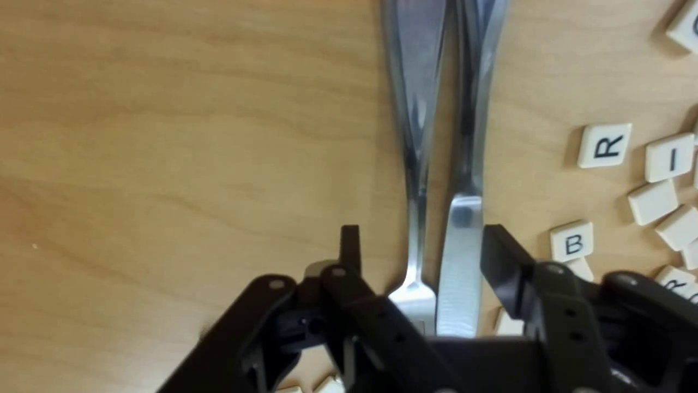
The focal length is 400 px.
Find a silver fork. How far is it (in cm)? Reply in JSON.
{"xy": [416, 164], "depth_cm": 16.4}
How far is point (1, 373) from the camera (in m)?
0.20
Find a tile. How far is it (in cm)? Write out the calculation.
Position in the image: (654, 202)
Edges: (631, 210), (677, 194)
Span in pixels = √((677 - 631)² + (210 - 194)²) = 49 px
True span ≈ 2.1 cm
Distance = focal length · true span / span in pixels = 400 · 2.1 / 49 = 17.1 cm
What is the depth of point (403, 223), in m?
0.18
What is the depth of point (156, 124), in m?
0.15
